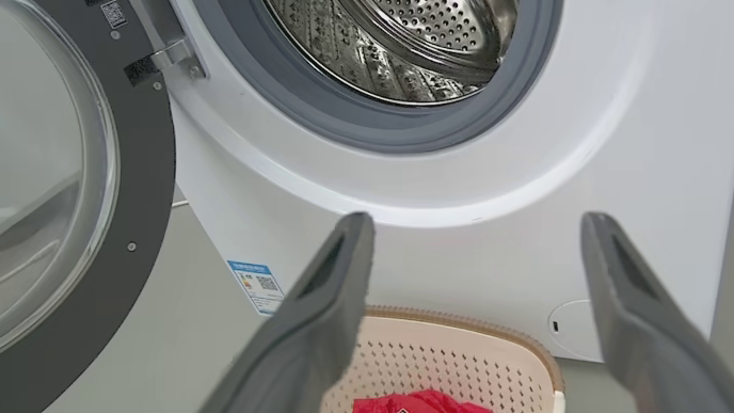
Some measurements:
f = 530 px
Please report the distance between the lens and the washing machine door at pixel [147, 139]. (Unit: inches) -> 21.5 inches.
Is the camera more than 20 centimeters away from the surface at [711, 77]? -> Yes.
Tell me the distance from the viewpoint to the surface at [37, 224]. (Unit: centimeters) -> 51.1 centimeters.
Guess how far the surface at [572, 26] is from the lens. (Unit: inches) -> 14.9 inches.
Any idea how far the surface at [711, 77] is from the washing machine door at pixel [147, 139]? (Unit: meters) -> 0.495 meters.
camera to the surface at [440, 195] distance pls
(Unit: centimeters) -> 54.0 centimeters.
